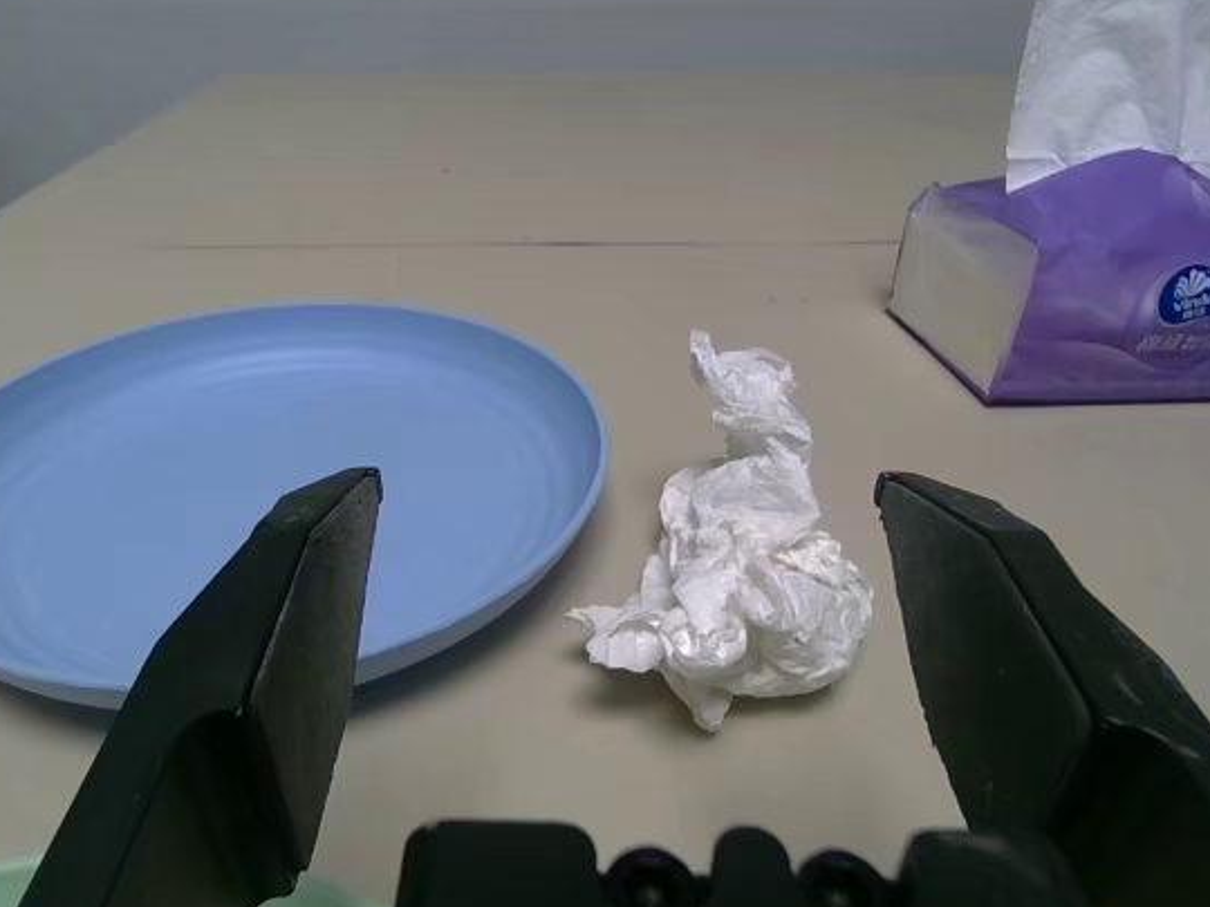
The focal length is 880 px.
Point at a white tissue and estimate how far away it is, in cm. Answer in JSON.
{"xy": [751, 603], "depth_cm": 18.3}
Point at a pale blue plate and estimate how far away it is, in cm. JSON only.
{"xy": [48, 531], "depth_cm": 23.6}
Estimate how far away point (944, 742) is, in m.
0.099
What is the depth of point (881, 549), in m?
0.247
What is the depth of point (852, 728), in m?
0.190
